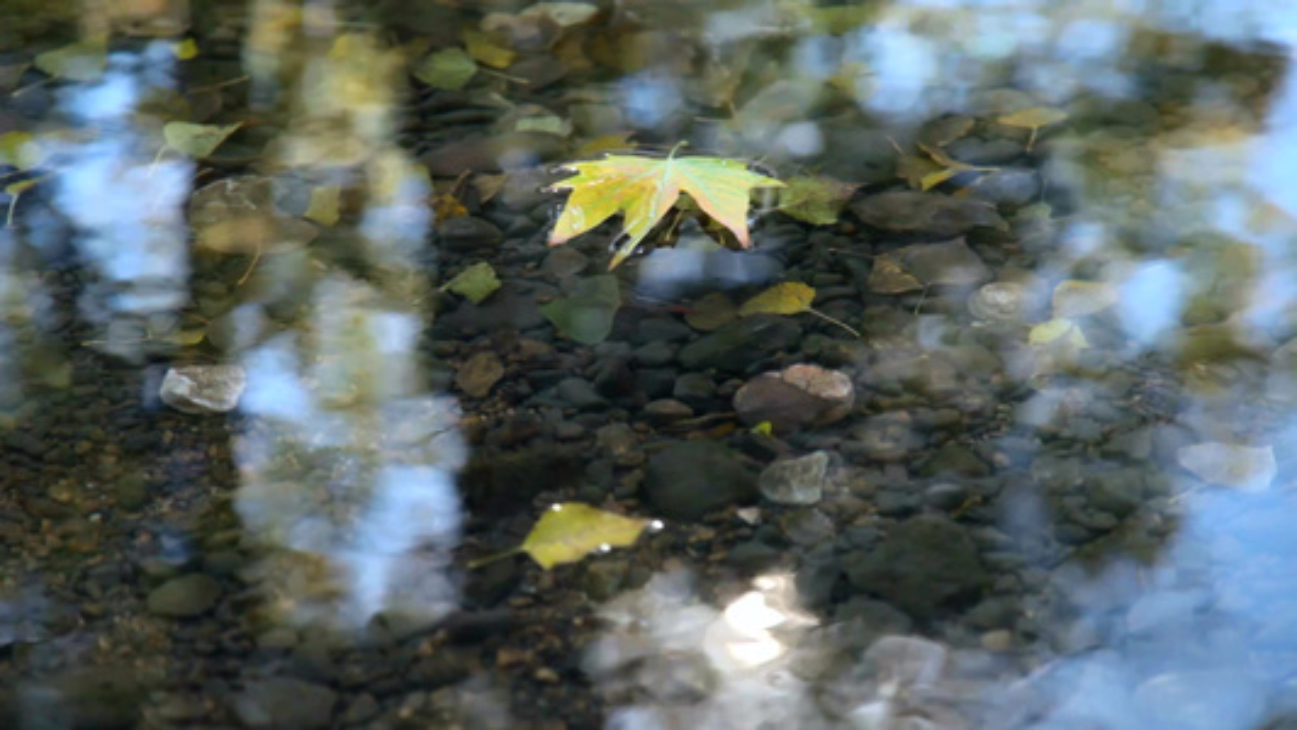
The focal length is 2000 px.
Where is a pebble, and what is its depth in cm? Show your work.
Position in the image: (918, 565)
Endpoints: (845, 570), (979, 563)
Apparent size = sqrt((979 - 845)^2 + (570 - 563)^2) = 134 px
True size ≈ 7.3 cm
Depth = focal length * true size / apparent size = 2000 * 7.3 / 134 = 109.0 cm
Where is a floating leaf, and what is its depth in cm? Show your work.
Position in the image: (655, 195)
Endpoints: (565, 205), (782, 183)
Apparent size = sqrt((782 - 565)^2 + (205 - 183)^2) = 218 px
True size ≈ 14.7 cm
Depth = focal length * true size / apparent size = 2000 * 14.7 / 218 = 134.9 cm
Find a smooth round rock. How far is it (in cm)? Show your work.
Position in the image: (697, 480)
Endpoints: (646, 480), (755, 478)
Apparent size = sqrt((755 - 646)^2 + (480 - 478)^2) = 109 px
True size ≈ 6.3 cm
Depth = focal length * true size / apparent size = 2000 * 6.3 / 109 = 115.6 cm
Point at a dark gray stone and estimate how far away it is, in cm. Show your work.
Position in the image: (925, 212)
Endpoints: (852, 208), (1003, 220)
Apparent size = sqrt((1003 - 852)^2 + (220 - 208)^2) = 151 px
True size ≈ 10.3 cm
Depth = focal length * true size / apparent size = 2000 * 10.3 / 151 = 136.4 cm
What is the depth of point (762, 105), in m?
1.52
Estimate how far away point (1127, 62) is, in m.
1.56
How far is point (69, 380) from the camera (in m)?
1.25
